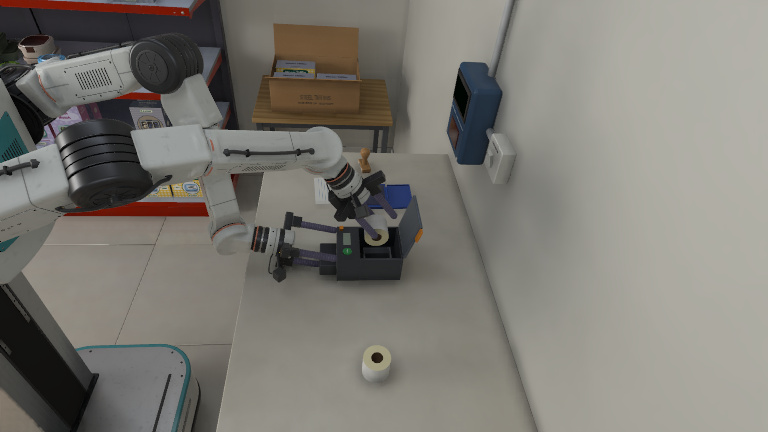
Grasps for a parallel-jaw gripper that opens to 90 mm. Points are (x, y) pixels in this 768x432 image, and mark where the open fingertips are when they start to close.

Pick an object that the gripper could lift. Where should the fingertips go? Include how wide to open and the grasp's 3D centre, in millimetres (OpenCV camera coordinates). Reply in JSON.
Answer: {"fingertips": [[358, 363], [394, 368]], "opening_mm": 75, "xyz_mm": [-16, 313, 946]}

